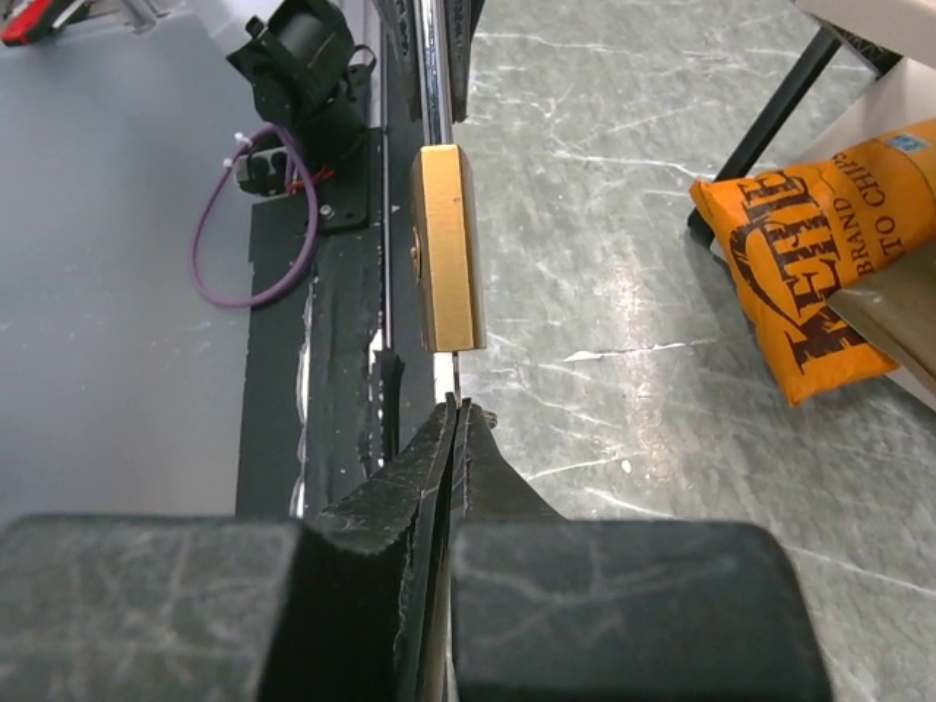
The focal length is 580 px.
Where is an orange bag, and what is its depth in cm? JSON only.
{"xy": [800, 230], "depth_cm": 37.0}
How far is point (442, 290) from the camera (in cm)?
12.5
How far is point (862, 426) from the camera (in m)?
0.38
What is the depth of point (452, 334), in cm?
12.5
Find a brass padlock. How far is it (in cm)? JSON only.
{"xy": [443, 189], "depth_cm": 12.5}
